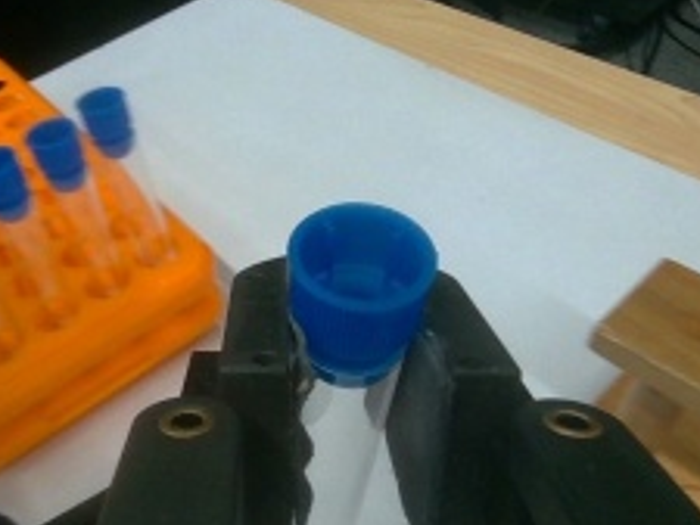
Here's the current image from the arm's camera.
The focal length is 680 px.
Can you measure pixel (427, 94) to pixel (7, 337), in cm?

~27.6 cm

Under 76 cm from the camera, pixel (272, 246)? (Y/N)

Y

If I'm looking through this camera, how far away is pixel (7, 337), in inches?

~9.1 in

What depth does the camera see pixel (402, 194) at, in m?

~0.348 m

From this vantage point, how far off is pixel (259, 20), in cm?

~48.7 cm

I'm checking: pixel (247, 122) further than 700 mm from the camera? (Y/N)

N

